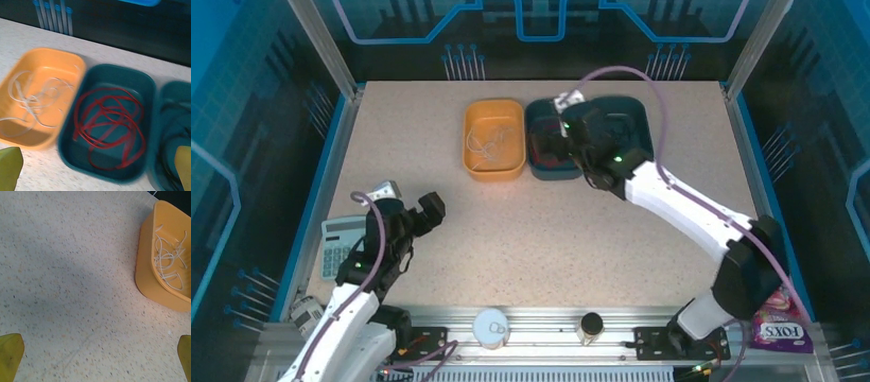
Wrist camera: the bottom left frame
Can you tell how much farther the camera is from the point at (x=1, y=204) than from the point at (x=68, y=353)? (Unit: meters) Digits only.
0.049
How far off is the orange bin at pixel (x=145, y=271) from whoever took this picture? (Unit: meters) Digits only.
0.263
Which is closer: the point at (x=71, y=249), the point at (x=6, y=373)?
point at (x=6, y=373)
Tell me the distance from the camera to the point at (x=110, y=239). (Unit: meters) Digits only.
0.325
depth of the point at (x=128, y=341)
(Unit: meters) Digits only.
0.247
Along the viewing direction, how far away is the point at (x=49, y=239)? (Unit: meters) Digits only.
0.264
